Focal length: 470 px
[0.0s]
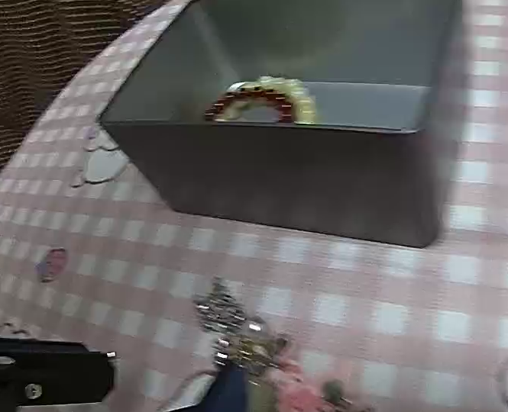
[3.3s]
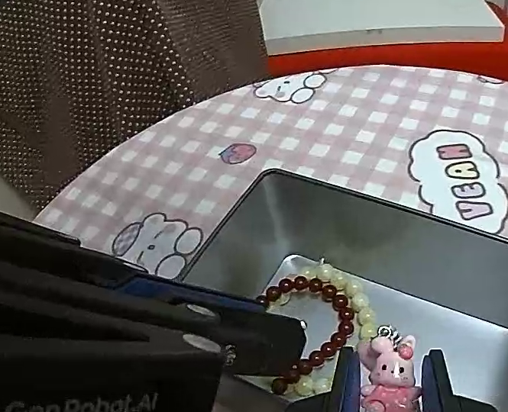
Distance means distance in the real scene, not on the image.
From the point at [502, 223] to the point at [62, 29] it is 25 in.
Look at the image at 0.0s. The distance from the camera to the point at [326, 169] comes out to 6 in.
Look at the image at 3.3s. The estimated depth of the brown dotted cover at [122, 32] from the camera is 25 in.
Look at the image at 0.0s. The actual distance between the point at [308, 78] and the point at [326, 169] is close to 5 in.
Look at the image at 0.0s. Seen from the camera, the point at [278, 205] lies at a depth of 8 in.
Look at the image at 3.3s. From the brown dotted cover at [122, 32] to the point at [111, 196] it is 15 in.
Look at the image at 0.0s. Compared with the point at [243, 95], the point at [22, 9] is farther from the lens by 15 in.
